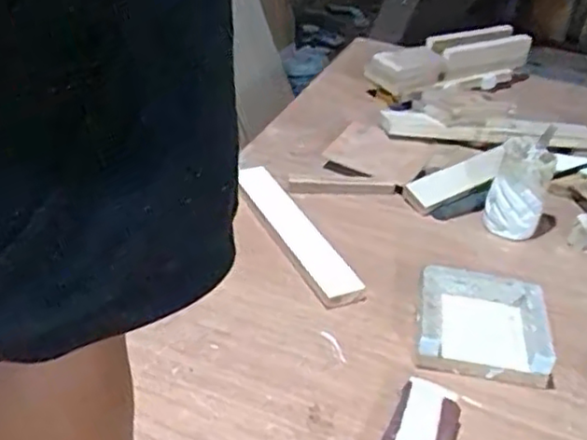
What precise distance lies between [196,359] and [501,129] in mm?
590

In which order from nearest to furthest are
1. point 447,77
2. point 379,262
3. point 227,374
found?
point 227,374, point 379,262, point 447,77

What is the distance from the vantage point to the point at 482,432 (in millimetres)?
595

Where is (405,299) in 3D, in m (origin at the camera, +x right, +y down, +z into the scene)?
(0.121, 0.086, 0.733)

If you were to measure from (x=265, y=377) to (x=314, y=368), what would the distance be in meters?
0.047

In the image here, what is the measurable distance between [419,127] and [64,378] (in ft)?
2.860

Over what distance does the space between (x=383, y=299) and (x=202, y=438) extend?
26.1 centimetres

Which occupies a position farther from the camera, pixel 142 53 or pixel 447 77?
pixel 447 77

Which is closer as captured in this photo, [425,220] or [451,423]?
[451,423]

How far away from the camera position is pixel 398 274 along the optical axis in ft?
2.524

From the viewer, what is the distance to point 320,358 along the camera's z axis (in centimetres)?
64.6

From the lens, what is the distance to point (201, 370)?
631 mm

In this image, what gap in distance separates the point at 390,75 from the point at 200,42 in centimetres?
90.1

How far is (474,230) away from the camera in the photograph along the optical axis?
2.810ft

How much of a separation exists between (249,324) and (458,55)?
659 millimetres

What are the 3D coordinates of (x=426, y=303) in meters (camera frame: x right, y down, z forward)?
(0.131, 0.082, 0.666)

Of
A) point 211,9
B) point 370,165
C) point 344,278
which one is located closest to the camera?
point 211,9

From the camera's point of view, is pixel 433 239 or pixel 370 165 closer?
pixel 433 239

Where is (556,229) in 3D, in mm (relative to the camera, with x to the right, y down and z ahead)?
(332, 12, 858)

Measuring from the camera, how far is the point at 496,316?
0.683 m

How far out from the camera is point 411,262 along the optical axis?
76.8 centimetres

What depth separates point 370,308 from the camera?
724 mm

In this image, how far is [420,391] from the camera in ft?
1.952
